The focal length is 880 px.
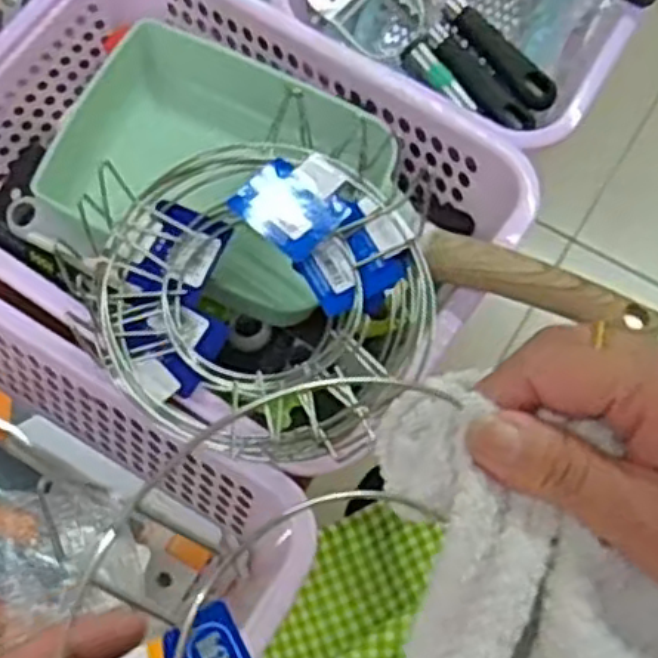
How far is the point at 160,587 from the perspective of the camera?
1.686 ft

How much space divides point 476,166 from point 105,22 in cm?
27.5

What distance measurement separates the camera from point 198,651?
232 millimetres

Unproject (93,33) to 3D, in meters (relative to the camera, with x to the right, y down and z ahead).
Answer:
(-0.165, -0.202, 0.631)

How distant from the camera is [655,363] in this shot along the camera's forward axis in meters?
0.258

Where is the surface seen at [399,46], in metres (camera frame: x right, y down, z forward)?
(0.046, -0.191, 0.650)

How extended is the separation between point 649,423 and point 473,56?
0.435 meters

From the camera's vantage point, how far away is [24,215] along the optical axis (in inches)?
22.69

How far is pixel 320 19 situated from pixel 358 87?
0.077m

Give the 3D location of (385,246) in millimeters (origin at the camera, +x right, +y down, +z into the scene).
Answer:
(29, -43, 497)

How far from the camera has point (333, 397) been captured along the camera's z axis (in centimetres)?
48.8

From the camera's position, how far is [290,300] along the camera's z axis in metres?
0.541

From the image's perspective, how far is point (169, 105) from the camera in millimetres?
593

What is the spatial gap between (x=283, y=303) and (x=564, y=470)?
0.306 metres

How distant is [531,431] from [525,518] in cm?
2.7

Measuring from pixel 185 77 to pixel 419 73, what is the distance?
6.34 inches

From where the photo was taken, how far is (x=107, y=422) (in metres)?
0.516

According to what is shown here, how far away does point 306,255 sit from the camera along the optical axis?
484 millimetres
